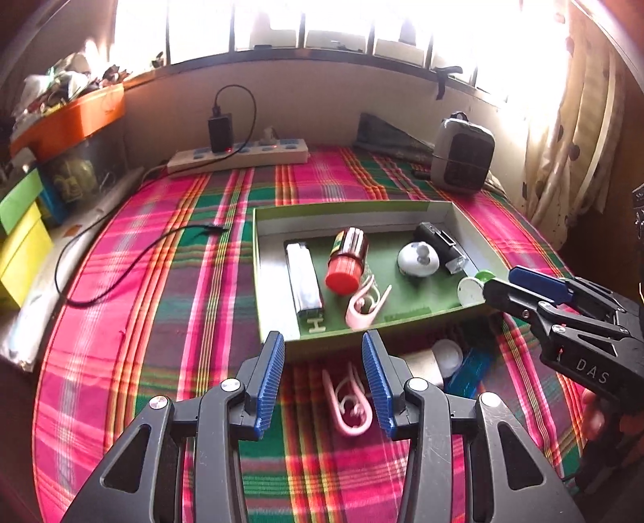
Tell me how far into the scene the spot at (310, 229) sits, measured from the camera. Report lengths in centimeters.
26.1 cm.
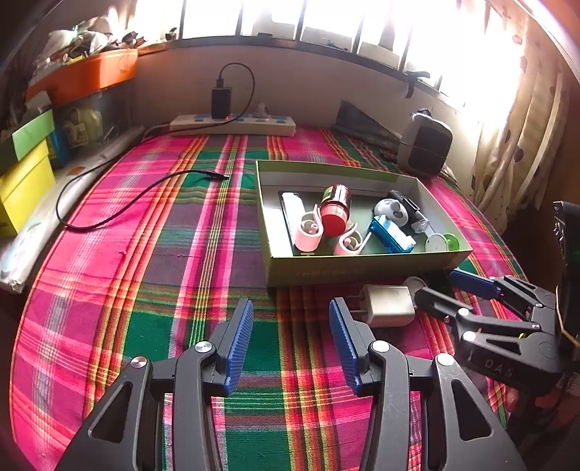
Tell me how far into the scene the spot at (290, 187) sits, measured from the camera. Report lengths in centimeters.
26.8 cm.
